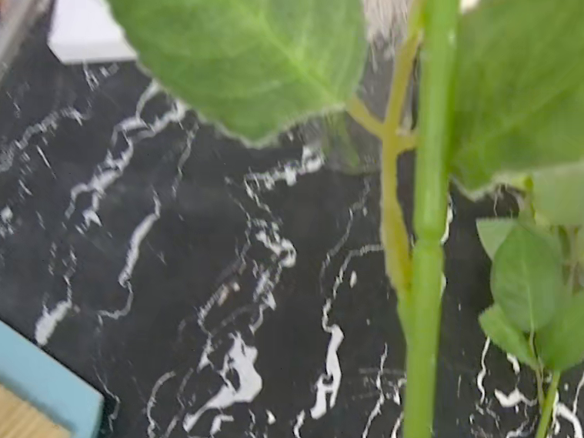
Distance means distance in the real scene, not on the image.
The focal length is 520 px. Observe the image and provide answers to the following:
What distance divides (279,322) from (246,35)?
25.9 centimetres

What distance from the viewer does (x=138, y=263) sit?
1.183 ft

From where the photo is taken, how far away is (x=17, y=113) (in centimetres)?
43.2

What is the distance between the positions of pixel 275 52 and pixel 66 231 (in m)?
0.334

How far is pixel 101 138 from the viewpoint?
410 millimetres

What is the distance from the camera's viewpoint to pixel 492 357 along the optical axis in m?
0.285

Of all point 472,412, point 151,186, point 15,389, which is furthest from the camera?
point 151,186

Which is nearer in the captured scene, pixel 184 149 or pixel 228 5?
pixel 228 5

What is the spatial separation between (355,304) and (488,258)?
0.293 feet

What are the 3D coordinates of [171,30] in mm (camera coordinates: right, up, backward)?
(-15, 23, -79)

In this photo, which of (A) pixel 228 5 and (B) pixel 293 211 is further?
(B) pixel 293 211

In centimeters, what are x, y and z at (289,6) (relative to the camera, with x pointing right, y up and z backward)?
(0.1, 2.7, -7.6)

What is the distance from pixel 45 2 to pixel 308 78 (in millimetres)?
474

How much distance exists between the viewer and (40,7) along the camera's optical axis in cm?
49.0

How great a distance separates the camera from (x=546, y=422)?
0.254 meters

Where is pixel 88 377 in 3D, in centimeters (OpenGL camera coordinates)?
(-11.5, -8.9, -33.1)

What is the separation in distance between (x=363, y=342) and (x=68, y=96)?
0.274 m

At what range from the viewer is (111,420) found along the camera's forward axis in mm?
316

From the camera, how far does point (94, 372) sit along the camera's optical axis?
0.332 meters

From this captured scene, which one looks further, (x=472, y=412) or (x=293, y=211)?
(x=293, y=211)

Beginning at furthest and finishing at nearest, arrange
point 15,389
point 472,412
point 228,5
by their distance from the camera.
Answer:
point 15,389, point 472,412, point 228,5

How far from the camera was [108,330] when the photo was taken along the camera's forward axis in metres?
0.342

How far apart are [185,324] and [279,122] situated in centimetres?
27.0
